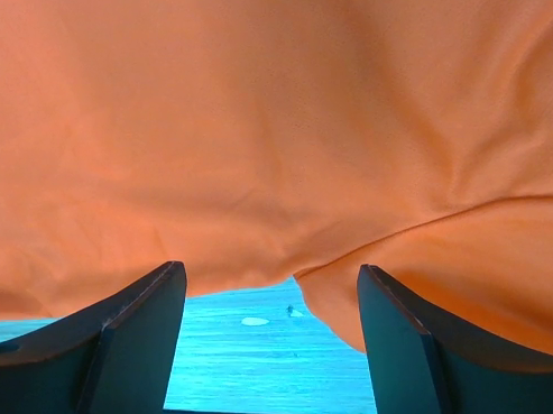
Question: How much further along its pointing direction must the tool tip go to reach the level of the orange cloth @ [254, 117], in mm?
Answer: Approximately 84 mm

